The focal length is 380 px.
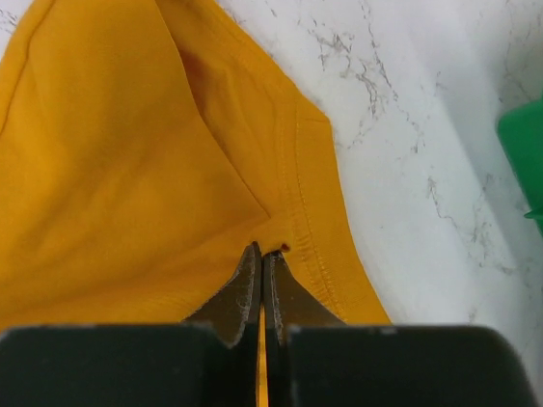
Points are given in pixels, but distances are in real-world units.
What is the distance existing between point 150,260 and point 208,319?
0.115m

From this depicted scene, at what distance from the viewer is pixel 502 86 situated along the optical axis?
0.194 m

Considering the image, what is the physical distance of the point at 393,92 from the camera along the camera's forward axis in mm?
190

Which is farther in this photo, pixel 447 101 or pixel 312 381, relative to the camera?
pixel 447 101

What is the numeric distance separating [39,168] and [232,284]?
0.413 feet

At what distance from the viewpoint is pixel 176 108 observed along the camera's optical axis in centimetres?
18.4

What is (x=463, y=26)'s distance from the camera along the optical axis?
193 mm

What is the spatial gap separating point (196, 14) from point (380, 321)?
6.90 inches

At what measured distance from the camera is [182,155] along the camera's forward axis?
187 mm

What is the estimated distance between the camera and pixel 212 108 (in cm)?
18.9

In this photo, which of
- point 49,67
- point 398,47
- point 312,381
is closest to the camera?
point 312,381

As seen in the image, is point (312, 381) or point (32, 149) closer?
point (312, 381)

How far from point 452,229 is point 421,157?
40 mm

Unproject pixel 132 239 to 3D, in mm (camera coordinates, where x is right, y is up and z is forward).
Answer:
(-68, -18, 183)

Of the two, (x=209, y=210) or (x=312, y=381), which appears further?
(x=209, y=210)

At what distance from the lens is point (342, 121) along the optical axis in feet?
0.619

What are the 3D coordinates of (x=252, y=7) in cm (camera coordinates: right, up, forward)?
(-1.0, 9.7, 18.6)

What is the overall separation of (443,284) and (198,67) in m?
0.165

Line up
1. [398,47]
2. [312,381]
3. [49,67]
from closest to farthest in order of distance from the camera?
[312,381] < [49,67] < [398,47]

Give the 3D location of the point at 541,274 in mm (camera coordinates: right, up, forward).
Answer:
(141, -37, 195)

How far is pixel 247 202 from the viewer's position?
18.9 cm

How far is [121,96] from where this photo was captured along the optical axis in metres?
0.172

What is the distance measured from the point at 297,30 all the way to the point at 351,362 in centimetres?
18.5
